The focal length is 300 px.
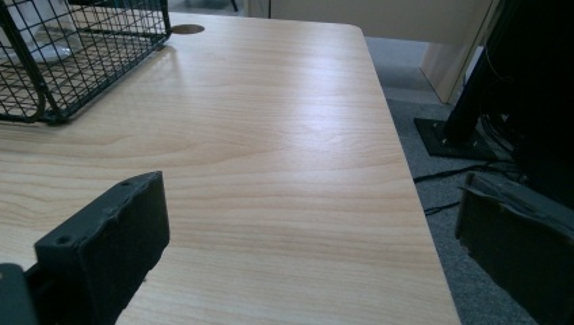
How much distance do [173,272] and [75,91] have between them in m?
0.211

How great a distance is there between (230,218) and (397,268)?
9.0cm

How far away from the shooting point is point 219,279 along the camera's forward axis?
5.32 inches

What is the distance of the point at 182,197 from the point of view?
0.569 ft

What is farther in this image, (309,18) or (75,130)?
(309,18)

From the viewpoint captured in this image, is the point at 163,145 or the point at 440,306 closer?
the point at 440,306

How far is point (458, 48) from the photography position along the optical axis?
1.605m

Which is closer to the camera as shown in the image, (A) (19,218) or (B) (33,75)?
(A) (19,218)

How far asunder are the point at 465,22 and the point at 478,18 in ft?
0.193

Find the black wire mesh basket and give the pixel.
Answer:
(75, 61)

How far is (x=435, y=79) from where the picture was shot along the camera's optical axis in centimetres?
184.0

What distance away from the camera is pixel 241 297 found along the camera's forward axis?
0.425 feet

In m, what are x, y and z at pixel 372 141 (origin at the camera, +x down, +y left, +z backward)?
(-0.016, -0.066, -0.225)

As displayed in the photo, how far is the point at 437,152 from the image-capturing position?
1278 mm

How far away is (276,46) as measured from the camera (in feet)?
1.235

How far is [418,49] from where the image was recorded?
2374mm

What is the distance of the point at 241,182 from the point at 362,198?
7.5 centimetres

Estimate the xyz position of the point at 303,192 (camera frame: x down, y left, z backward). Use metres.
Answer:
(0.019, -0.011, -0.180)
